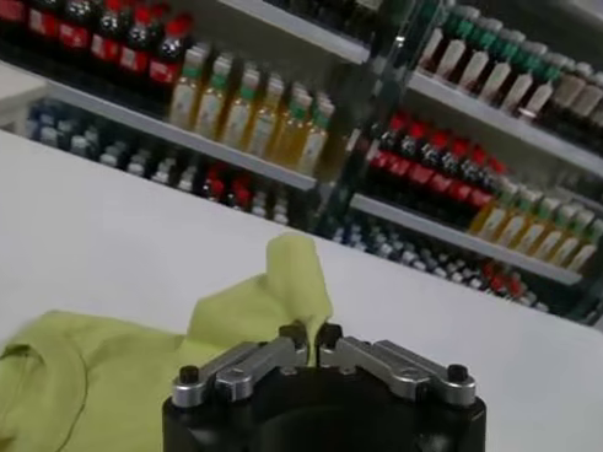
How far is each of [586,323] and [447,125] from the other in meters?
0.771

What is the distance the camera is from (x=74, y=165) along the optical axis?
51.6 centimetres

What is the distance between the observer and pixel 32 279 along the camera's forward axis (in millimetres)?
330

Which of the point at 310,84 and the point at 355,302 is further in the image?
the point at 310,84

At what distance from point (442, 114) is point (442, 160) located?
0.257 metres

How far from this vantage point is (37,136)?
101.1cm

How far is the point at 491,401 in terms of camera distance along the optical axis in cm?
45.9

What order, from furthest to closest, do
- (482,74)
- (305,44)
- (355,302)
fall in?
(305,44), (482,74), (355,302)

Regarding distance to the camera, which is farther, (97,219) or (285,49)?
(285,49)

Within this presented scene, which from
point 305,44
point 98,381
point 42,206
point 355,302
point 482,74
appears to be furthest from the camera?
point 305,44

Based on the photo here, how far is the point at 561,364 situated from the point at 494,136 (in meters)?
1.033

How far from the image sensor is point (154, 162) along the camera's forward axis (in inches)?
46.63

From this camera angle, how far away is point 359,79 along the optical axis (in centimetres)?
104.9

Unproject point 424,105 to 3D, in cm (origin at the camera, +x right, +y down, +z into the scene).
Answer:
(39.6, -39.0, 132.9)

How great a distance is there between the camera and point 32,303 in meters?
0.309

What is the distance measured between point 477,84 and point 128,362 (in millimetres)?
1131

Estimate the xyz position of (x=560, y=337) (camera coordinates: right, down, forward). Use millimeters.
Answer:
(442, 190, 701)

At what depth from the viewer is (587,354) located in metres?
0.685

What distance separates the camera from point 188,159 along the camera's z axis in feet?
4.090

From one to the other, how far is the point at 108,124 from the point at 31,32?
0.310 meters

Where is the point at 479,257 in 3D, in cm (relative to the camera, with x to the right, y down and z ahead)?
(65.2, 11.6, 150.8)

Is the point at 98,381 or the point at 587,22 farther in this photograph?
the point at 587,22

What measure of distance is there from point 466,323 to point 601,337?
38.6cm
